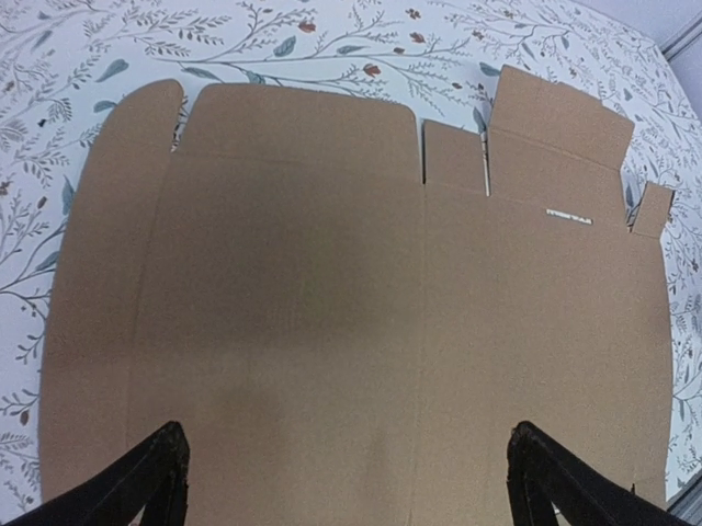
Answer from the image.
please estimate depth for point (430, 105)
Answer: The camera is 29.3 centimetres from point (430, 105).
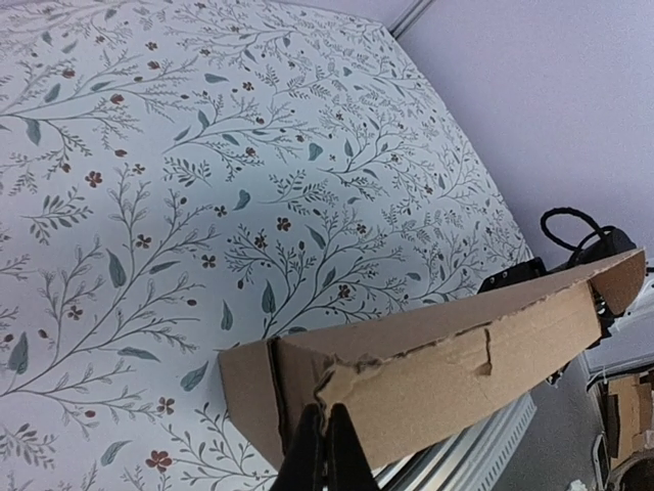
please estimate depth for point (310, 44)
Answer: The camera is 53.8 centimetres from point (310, 44).
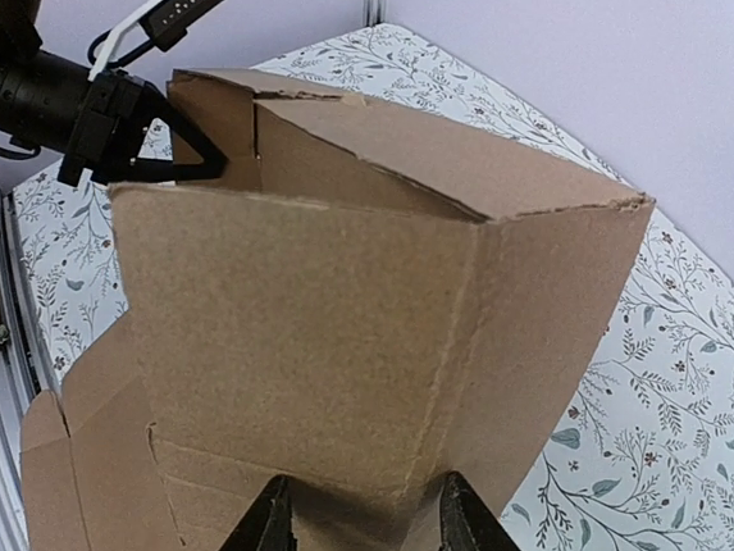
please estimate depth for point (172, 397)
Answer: The camera is 8.4 centimetres from point (172, 397).
